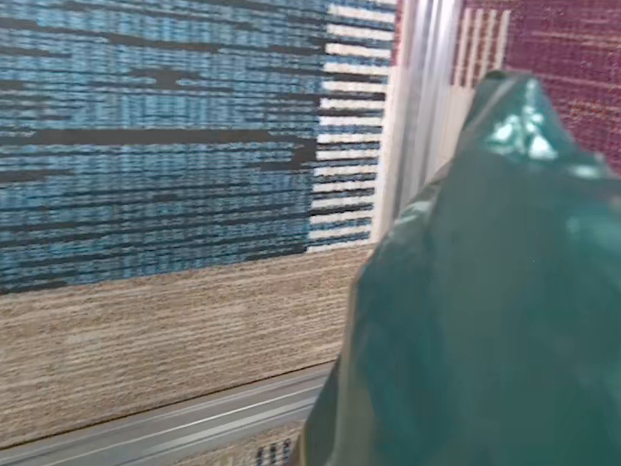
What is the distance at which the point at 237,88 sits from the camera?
16.85 inches

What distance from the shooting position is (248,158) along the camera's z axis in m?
0.450

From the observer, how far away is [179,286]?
18.01 inches

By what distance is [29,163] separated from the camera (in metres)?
0.374

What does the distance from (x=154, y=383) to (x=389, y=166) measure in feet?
0.898

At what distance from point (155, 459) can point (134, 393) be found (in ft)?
0.175

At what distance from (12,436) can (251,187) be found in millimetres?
247

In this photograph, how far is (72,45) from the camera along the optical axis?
1.192ft

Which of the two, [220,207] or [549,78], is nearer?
[549,78]

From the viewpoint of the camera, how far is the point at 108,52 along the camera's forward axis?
375 millimetres

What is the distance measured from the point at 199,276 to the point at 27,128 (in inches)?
6.29

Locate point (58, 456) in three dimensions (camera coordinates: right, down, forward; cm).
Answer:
(-18.8, 15.8, 43.9)

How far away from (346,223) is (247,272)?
0.103 meters

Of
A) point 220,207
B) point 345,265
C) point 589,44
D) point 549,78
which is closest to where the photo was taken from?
point 589,44

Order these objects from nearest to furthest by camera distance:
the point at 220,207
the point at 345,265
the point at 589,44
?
the point at 589,44, the point at 220,207, the point at 345,265

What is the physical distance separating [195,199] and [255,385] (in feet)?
0.596

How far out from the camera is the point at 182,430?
47.9 cm

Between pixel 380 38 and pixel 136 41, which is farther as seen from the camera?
pixel 380 38

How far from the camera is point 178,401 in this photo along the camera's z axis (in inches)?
19.50

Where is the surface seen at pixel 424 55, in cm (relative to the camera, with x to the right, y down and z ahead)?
(10.2, -14.6, 49.0)

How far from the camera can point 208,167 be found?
0.437 m

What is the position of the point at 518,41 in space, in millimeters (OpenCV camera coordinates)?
(162, -138, 425)
